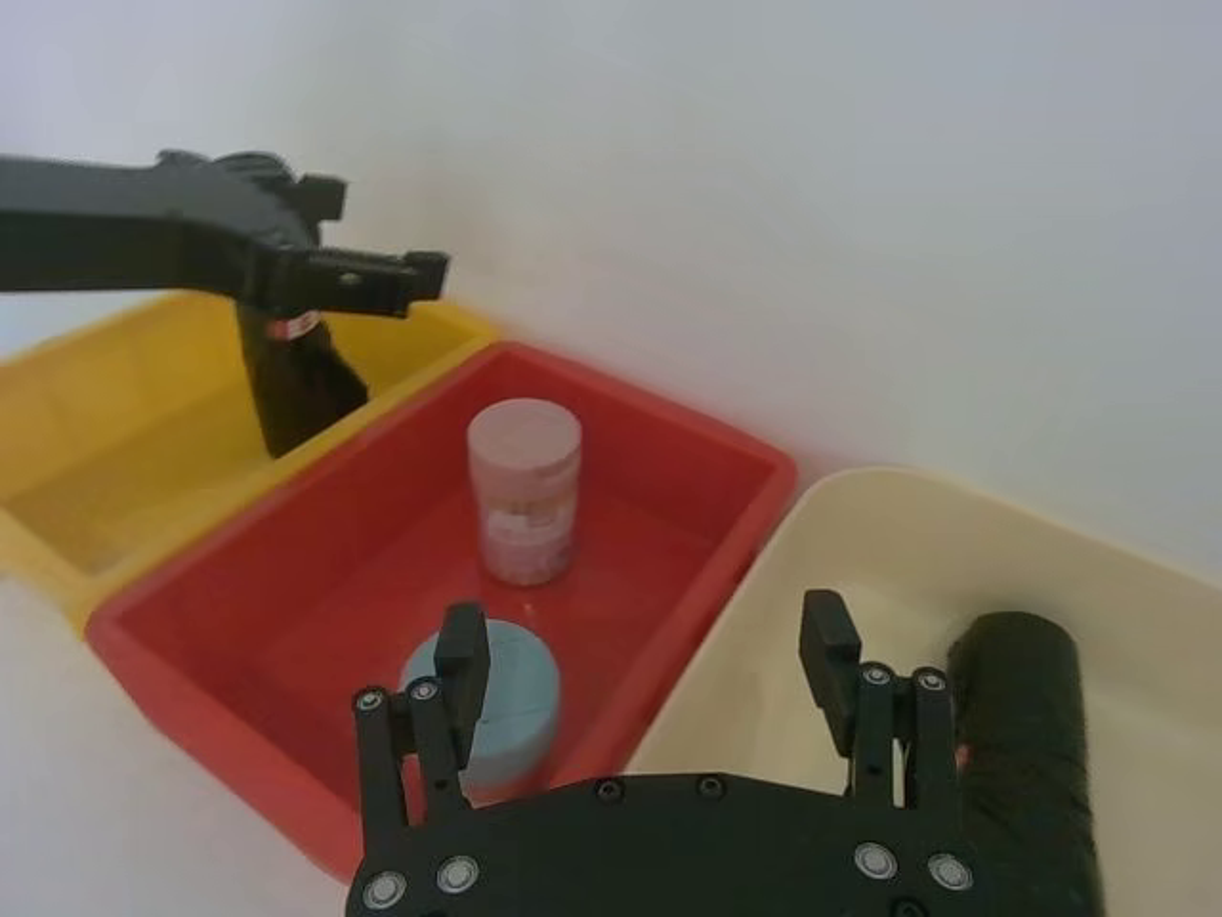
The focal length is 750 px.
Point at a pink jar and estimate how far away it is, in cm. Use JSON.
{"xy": [524, 440], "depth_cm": 32.7}
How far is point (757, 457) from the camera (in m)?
0.356
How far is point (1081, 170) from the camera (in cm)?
25.8
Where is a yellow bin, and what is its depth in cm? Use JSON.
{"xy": [128, 425], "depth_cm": 41.9}
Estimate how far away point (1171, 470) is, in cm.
29.5
